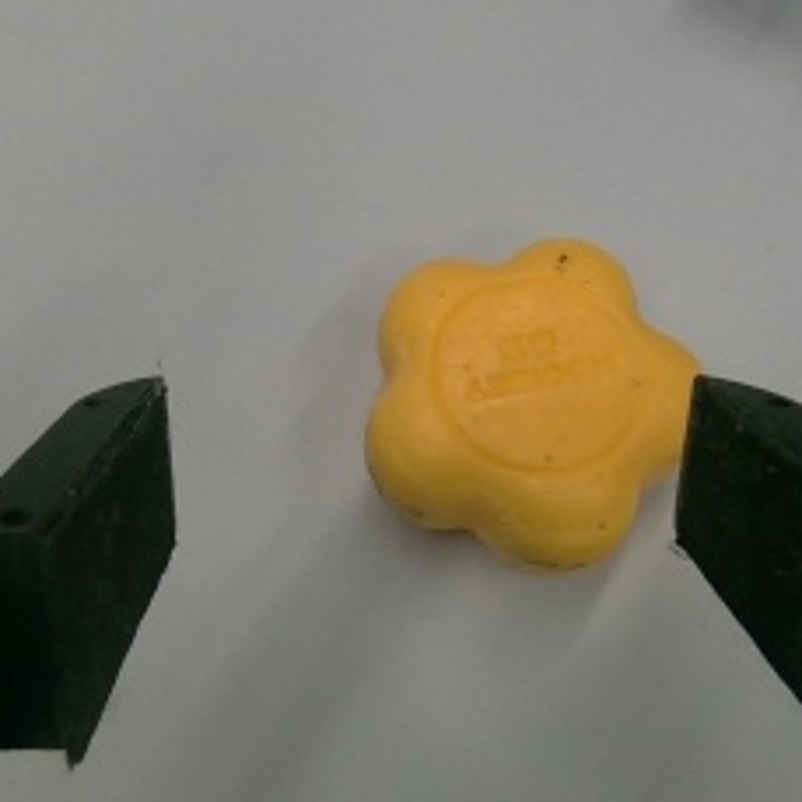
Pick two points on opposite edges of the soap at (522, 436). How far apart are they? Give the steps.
True size ≈ 6.1 cm
Edges: (500, 552), (560, 239)
Size in the image = √((560 − 500)² + (552 − 239)²) = 319 px
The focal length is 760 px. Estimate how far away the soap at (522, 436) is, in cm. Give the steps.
Distance = focal length × true size ÷ size in the image = 760 × 6.1 ÷ 319 = 14.5 cm
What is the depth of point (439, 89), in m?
0.20
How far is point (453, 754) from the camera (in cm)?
14.4
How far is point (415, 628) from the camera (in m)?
0.15
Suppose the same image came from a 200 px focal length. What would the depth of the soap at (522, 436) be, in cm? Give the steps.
Distance = focal length × true size ÷ size in the image = 200 × 6.1 ÷ 319 = 3.8 cm
